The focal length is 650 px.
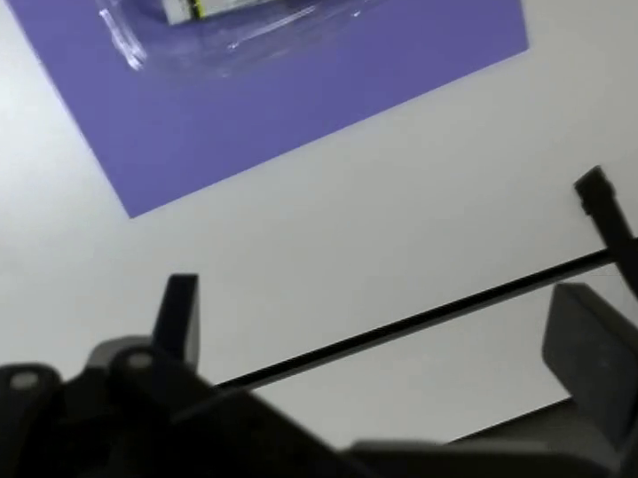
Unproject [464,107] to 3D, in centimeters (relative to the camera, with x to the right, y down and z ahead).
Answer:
(11.2, -10.3, 52.1)

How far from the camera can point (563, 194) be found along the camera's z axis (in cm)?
59.5

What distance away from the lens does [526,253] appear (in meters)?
0.612

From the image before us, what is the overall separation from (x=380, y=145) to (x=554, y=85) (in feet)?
0.492

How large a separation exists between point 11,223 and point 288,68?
22.6 centimetres

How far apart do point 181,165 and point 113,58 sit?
8.9 centimetres

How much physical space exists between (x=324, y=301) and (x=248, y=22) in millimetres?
245

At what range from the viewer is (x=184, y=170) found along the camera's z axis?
469 millimetres

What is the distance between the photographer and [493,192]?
0.569m

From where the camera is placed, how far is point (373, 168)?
51.9 cm

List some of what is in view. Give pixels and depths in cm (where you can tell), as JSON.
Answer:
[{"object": "purple mat", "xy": [216, 138], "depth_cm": 46.6}, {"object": "clear tub", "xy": [251, 40]}]

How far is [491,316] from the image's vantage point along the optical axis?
2.086 ft

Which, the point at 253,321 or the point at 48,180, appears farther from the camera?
the point at 253,321

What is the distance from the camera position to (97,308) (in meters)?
0.498

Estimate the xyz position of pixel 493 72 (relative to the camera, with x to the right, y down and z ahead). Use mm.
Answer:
(133, -129, 515)

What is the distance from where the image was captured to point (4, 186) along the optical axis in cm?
43.2

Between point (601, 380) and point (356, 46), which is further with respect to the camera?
point (356, 46)

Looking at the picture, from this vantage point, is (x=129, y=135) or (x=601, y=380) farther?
(x=129, y=135)
